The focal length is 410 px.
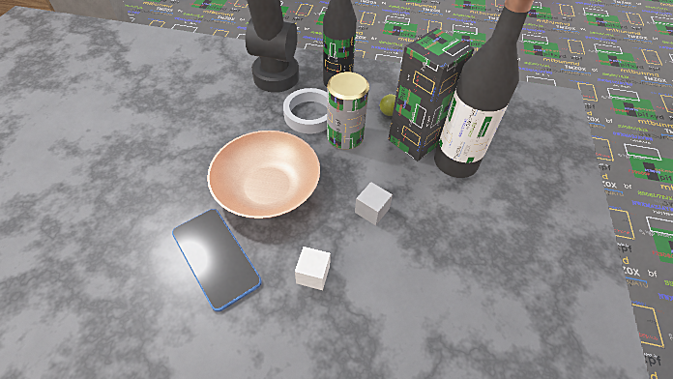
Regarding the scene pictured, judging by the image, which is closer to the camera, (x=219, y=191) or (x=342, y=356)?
(x=342, y=356)

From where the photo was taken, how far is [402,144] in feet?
2.31

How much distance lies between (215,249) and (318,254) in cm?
15.3

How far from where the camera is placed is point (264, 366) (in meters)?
0.50

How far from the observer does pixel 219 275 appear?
1.847 feet

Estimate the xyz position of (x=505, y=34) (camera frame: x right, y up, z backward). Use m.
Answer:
(0.206, 0.189, -0.493)

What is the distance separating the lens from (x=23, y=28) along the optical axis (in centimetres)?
91.0

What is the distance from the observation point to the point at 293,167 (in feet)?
2.22

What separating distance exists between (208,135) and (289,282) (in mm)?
321

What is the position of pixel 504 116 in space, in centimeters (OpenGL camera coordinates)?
(31.9, 13.9, -77.5)

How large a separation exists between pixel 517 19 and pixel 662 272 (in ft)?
3.97

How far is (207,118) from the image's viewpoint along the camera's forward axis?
753 millimetres

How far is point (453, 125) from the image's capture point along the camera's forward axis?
613 millimetres

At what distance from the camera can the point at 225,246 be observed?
589 mm

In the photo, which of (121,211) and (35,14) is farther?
(35,14)

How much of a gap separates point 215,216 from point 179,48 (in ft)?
1.52

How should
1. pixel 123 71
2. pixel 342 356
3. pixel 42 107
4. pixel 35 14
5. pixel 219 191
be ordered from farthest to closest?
1. pixel 35 14
2. pixel 123 71
3. pixel 42 107
4. pixel 219 191
5. pixel 342 356
